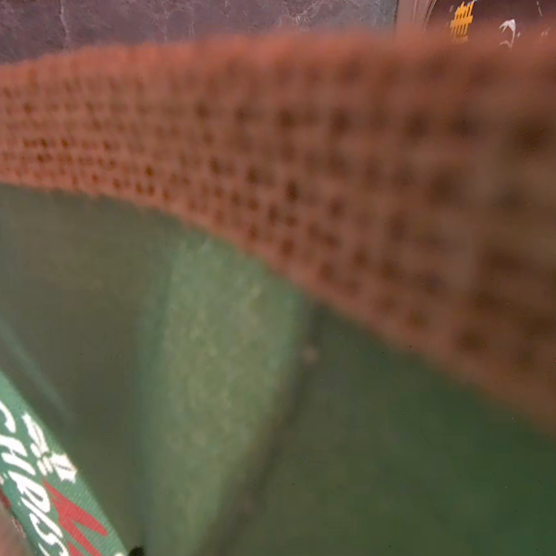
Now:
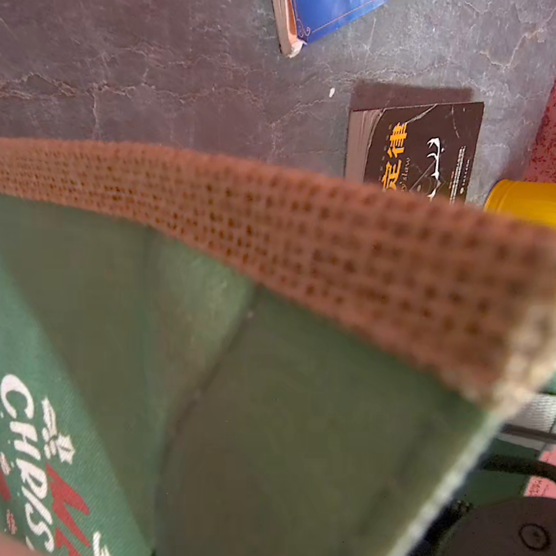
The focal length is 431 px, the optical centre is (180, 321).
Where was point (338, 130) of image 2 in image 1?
[383, 18]
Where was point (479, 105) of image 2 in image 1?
out of view
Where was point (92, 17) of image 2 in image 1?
out of view
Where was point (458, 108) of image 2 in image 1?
out of view
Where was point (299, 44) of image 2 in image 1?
out of view
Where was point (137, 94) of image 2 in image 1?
out of view
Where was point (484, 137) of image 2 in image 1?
out of view
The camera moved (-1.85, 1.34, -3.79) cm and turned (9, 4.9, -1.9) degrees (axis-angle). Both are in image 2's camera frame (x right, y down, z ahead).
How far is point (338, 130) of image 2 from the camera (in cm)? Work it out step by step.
Same point in image 1: (383, 18)
Lens distortion: small, but non-square pixels can throw off triangulation
Depth ≈ 37.2 cm
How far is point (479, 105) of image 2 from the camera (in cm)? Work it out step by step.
Same point in image 1: out of view, so can't triangulate
Depth ≈ 46.0 cm
